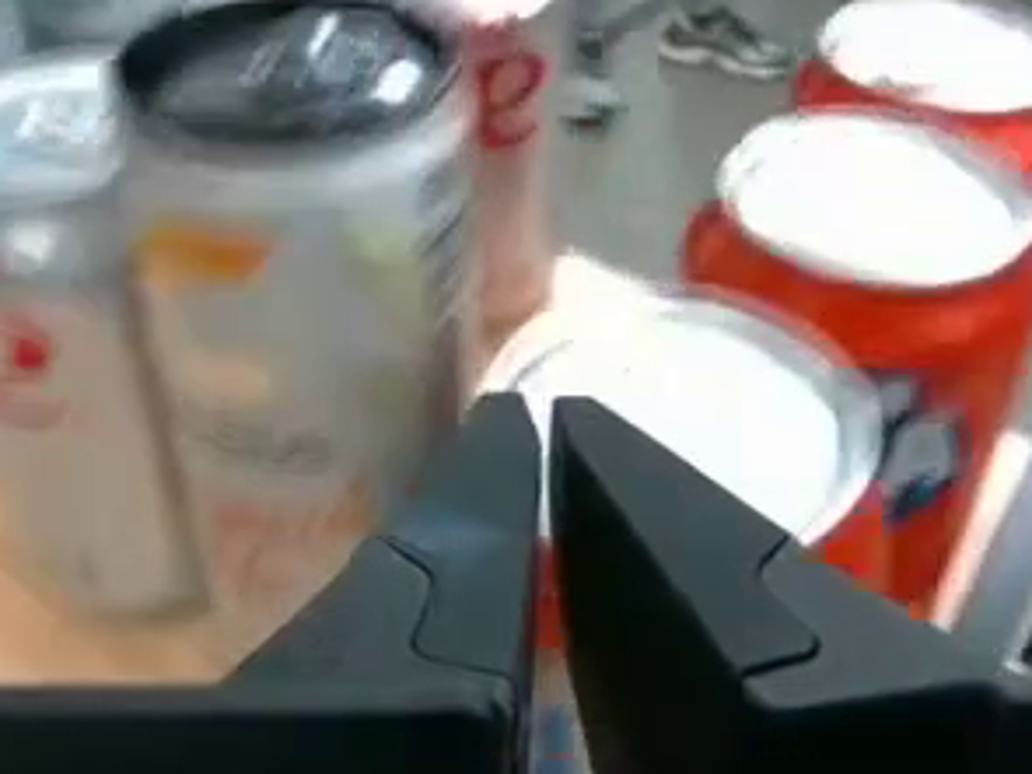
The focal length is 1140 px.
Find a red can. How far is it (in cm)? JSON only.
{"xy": [869, 229], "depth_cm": 19.6}
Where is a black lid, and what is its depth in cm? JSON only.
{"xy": [316, 64], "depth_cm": 17.2}
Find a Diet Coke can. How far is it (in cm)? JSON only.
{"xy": [15, 159], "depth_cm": 21.6}
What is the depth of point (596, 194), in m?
2.183
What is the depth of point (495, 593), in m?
0.068
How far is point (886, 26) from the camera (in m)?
0.259
